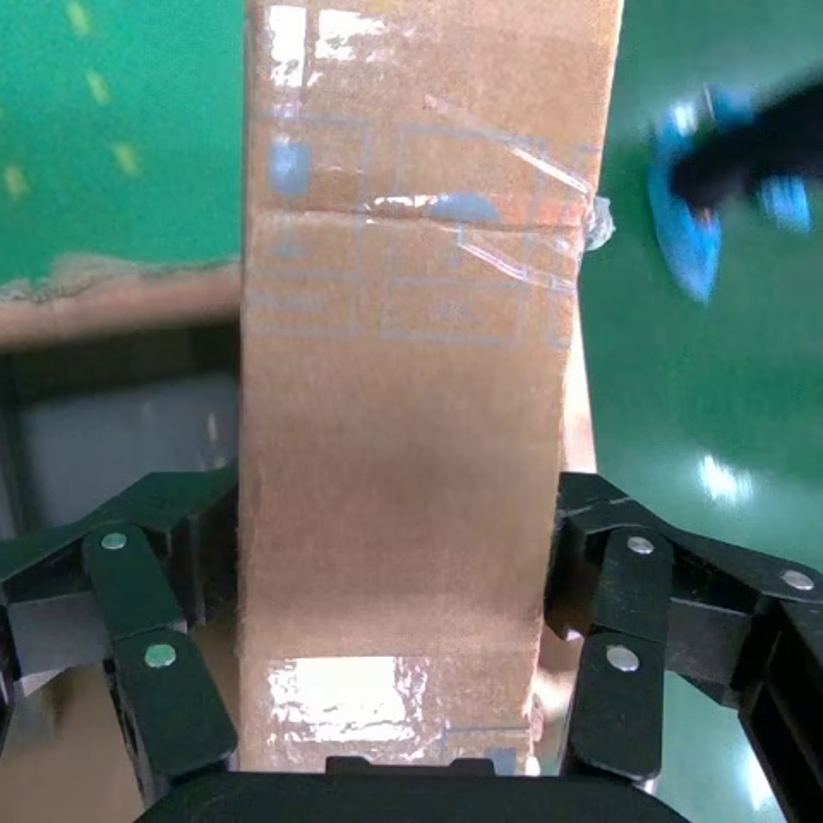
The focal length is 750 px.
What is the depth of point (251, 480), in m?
0.116
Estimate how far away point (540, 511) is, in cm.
12.2
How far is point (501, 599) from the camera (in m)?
0.124
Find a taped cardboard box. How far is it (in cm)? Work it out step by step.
Location: (403, 343)
Opposite edges: (242, 382), (564, 387)
Size in pixels = √((564 − 242)² + (387 − 382)²) = 322 px
True size ≈ 5.1 cm
Distance = focal length × true size / size in pixels = 750 × 5.1 / 322 = 11.9 cm
